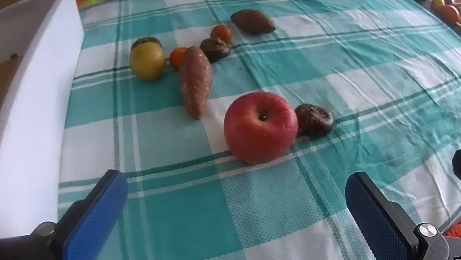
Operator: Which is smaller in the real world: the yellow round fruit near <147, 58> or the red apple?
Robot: yellow round fruit
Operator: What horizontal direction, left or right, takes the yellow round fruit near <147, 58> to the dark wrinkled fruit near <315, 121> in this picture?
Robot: right
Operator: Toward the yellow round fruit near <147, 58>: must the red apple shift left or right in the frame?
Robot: left
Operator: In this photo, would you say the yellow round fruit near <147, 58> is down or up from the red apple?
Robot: up
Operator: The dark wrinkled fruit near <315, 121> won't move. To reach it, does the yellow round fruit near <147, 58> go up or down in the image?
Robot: down
